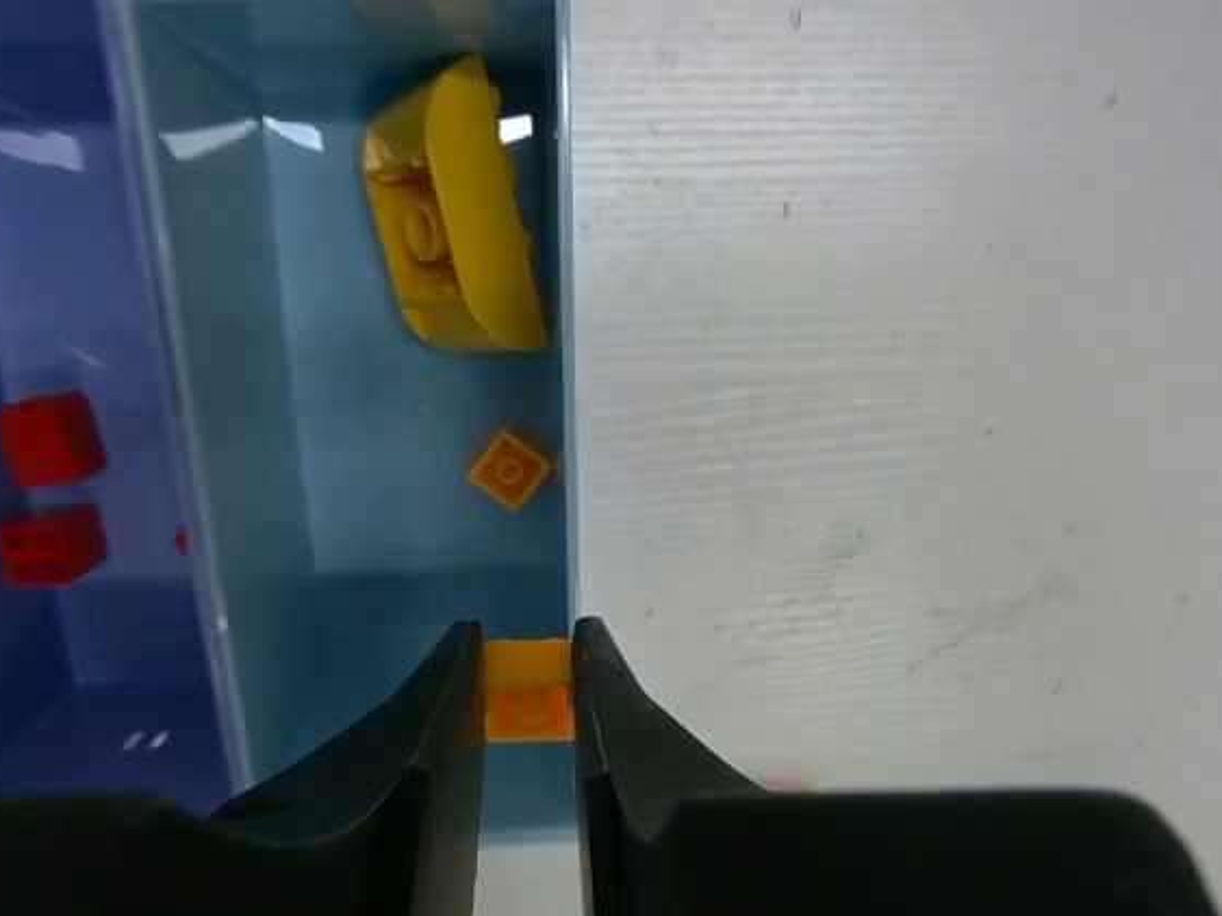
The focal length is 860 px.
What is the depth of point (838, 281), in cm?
22.8
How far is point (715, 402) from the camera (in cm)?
23.6
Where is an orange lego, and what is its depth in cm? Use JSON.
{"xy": [511, 467], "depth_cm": 22.7}
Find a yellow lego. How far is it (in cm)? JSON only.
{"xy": [439, 172], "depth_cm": 17.8}
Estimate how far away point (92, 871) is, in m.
0.033
